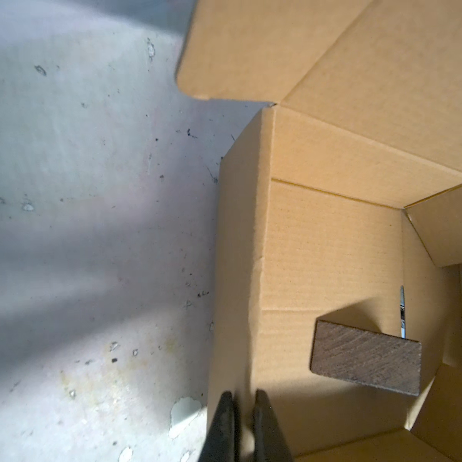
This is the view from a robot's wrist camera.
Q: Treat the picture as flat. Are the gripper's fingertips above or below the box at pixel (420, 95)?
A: below
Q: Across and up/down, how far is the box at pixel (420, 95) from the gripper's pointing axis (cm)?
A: right 5.6, up 9.2
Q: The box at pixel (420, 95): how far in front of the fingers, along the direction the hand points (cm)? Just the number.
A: 2.9
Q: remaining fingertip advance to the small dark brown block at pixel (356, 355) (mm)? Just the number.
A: 56
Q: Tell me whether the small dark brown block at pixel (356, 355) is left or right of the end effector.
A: right
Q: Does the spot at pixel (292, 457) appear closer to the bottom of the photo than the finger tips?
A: yes
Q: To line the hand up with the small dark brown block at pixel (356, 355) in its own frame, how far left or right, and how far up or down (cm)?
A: right 7.3, down 3.9
